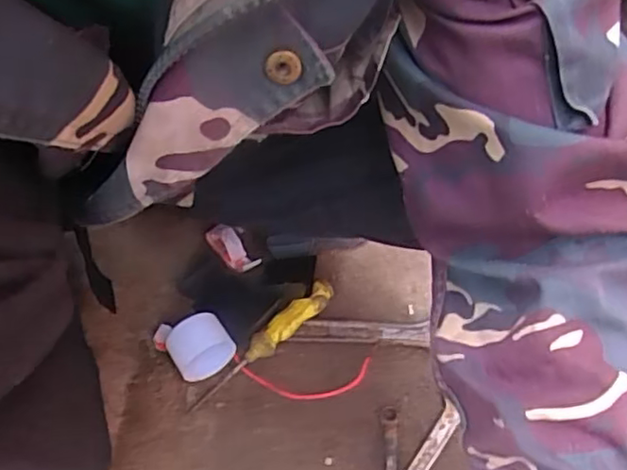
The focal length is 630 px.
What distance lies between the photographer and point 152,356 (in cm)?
63.8

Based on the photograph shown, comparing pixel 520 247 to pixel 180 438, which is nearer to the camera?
pixel 520 247

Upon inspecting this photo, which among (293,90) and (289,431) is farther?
(289,431)

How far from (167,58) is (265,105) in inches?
1.86

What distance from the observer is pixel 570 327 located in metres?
0.292

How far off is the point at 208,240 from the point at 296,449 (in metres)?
0.253

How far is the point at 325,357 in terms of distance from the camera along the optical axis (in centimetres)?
65.8

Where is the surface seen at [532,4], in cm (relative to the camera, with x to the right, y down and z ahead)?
(9.2, -9.7, 26.2)

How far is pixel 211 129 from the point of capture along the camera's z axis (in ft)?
0.817

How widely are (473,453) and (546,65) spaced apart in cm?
19.6

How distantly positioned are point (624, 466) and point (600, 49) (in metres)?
0.191

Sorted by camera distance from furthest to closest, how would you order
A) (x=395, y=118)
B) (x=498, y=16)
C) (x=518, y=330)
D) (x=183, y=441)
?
1. (x=183, y=441)
2. (x=395, y=118)
3. (x=518, y=330)
4. (x=498, y=16)

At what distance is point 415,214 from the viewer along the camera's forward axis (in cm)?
35.2

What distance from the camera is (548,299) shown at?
29.5 cm

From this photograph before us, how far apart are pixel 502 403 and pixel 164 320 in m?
0.436

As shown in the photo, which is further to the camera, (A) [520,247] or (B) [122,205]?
(A) [520,247]

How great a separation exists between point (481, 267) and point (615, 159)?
85 mm

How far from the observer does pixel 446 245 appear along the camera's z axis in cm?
34.7

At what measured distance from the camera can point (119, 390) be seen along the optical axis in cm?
60.9

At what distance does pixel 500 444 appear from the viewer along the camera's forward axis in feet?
0.986

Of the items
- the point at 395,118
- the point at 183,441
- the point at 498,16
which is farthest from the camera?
the point at 183,441

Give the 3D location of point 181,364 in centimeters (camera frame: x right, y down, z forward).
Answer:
(-12.9, 12.7, 61.2)

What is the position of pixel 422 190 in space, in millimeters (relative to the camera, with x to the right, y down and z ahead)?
(58, -24, 334)
